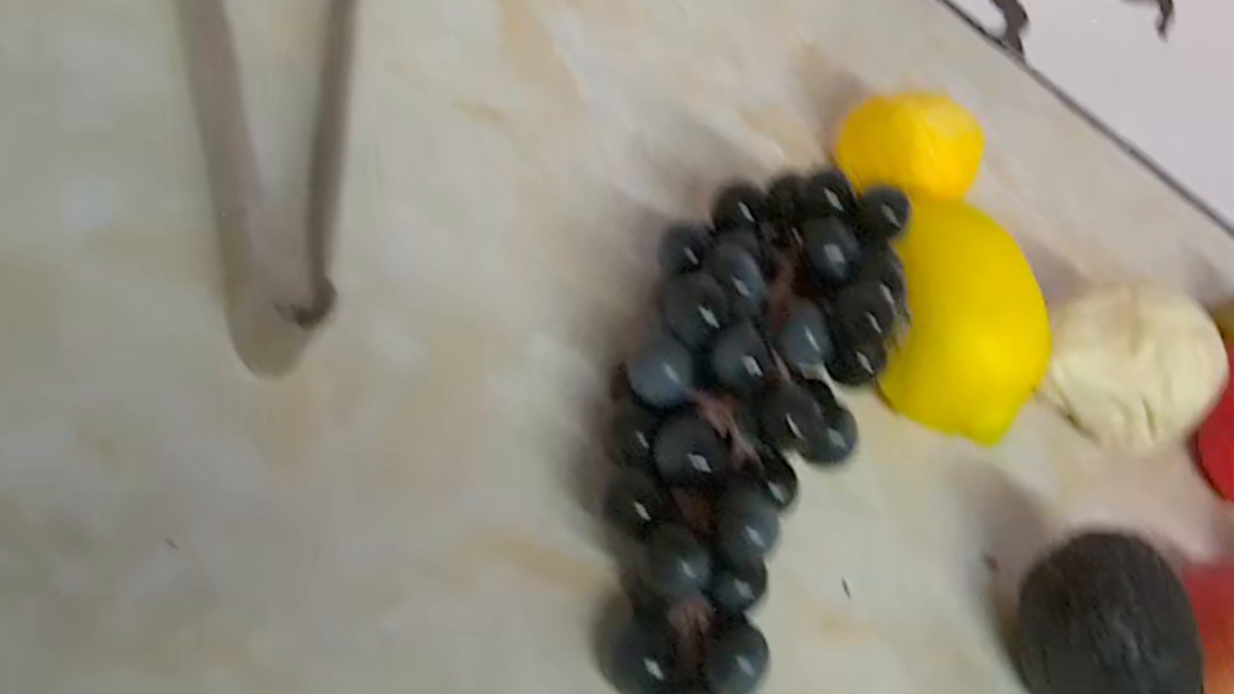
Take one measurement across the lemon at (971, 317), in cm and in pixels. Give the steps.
True span: about 7.0 cm
Edges: (958, 433), (983, 213)
Apparent span = sqrt((983 - 958)^2 + (433 - 213)^2) = 221 px
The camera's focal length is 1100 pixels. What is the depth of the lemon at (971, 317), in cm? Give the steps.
Distance from the camera = focal length * true span / apparent span = 1100 * 7.0 / 221 = 34.8 cm
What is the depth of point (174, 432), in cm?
24.4
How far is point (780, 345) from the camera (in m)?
0.311
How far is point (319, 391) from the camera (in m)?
0.269
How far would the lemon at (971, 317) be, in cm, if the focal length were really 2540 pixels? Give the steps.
Distance from the camera = focal length * true span / apparent span = 2540 * 7.0 / 221 = 80.5 cm
